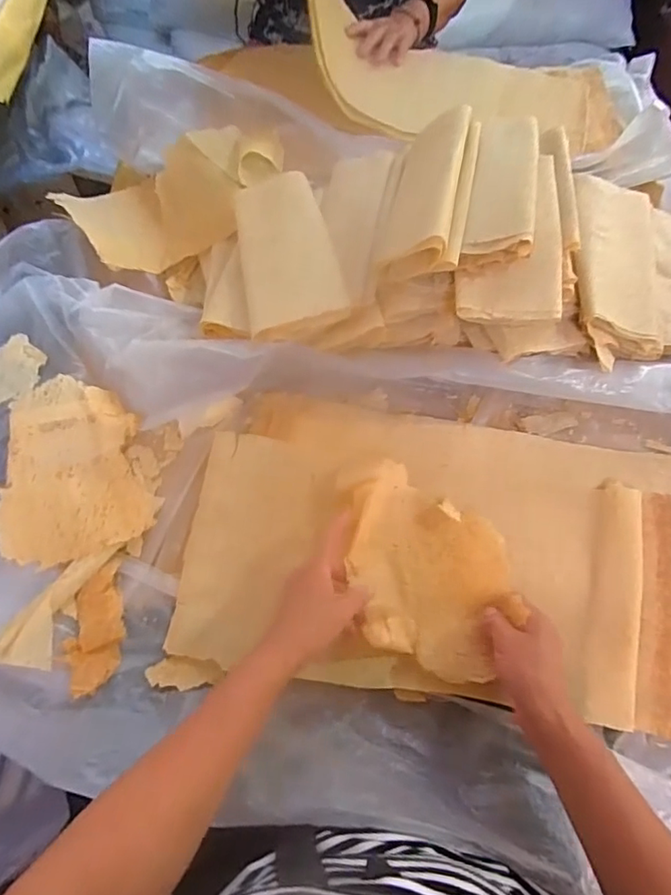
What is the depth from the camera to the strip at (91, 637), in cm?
53.6
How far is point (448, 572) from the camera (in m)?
0.542
